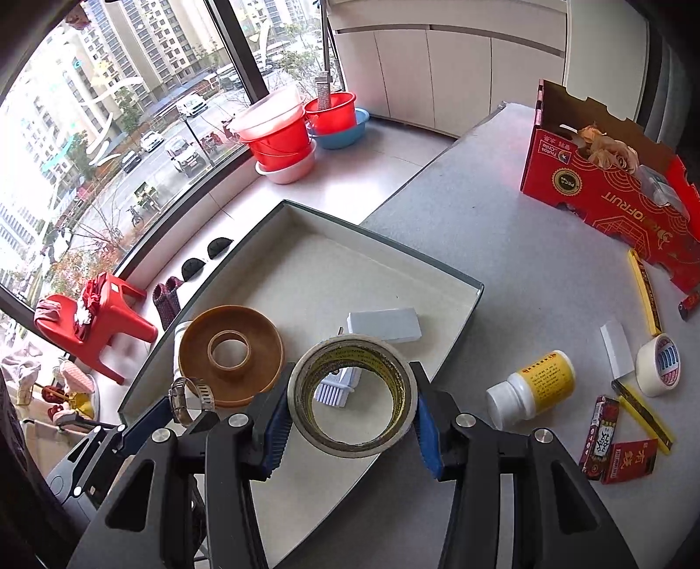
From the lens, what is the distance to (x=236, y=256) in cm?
24.0

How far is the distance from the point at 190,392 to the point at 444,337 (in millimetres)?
183

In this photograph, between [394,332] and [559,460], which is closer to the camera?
[559,460]

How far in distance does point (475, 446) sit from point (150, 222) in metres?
1.602

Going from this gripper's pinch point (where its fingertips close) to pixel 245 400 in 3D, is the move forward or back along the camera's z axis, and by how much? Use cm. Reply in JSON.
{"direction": "forward", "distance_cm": 3.5}

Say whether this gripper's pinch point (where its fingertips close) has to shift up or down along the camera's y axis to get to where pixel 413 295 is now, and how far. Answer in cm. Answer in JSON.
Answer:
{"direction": "up", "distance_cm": 3.9}

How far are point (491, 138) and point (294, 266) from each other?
330 millimetres

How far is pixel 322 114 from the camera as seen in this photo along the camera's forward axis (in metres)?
1.105

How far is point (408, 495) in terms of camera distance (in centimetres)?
14.6

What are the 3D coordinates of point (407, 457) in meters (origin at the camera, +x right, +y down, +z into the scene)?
(0.037, 0.108, 0.160)

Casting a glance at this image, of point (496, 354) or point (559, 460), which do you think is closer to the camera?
point (559, 460)

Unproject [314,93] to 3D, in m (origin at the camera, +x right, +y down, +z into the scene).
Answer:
(-0.223, -1.186, 1.219)

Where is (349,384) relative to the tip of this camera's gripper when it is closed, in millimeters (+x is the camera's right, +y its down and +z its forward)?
(-3, 20, 43)

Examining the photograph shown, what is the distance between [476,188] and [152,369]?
386mm

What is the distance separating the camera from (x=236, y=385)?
7.03 inches

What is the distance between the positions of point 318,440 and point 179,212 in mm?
1431

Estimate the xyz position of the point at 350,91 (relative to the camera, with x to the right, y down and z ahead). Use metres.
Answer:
(-0.016, -1.230, 1.251)

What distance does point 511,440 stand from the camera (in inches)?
2.58

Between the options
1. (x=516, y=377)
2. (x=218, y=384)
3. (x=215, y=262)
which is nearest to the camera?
(x=516, y=377)

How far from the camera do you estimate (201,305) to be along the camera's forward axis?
228 mm

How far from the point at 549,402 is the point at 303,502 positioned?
181 millimetres

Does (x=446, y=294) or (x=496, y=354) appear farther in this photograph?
(x=446, y=294)

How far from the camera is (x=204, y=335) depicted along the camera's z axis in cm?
19.0

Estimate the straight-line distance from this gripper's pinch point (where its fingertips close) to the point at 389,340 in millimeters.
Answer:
59

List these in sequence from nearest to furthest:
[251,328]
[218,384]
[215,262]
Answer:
[218,384] → [251,328] → [215,262]

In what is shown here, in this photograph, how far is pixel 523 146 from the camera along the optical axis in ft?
0.933

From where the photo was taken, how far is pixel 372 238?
21.2 centimetres
